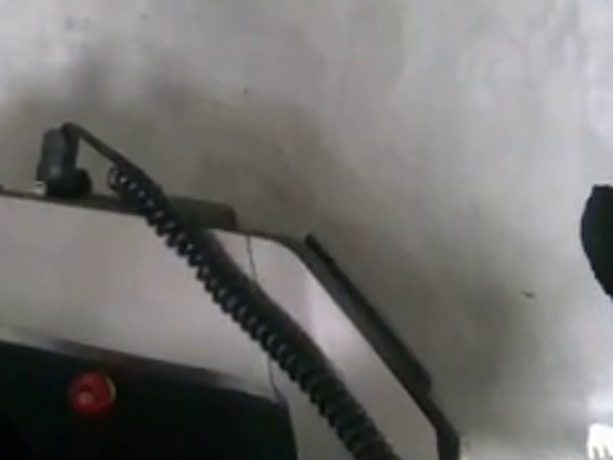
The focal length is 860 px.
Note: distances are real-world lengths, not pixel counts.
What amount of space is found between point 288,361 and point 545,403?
1.114 feet

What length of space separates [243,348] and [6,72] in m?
0.463

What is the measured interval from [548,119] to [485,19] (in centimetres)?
9.9

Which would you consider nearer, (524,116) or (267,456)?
(267,456)

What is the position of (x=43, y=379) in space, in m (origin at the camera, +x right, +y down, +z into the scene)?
(-0.175, 0.099, 0.549)

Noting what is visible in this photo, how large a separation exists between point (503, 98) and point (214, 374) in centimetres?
36.8

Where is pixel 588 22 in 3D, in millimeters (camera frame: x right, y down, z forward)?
(226, -170, 730)

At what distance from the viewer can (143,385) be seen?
0.535 m

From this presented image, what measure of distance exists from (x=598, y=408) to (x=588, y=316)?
0.259 feet

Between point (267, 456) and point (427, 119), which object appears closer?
point (267, 456)

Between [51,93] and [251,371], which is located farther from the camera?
[51,93]

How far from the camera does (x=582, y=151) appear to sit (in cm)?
73.6

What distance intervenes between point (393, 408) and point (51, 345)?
221 millimetres

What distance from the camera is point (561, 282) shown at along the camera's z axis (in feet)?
2.445

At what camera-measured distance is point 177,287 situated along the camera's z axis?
0.531m

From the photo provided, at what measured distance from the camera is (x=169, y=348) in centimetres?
53.1

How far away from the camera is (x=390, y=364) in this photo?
51.6cm

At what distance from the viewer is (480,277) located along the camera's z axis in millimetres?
757

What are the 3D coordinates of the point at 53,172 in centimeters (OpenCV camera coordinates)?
(-17.1, -3.9, 56.2)

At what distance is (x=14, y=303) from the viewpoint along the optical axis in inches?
21.61

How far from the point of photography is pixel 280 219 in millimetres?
783
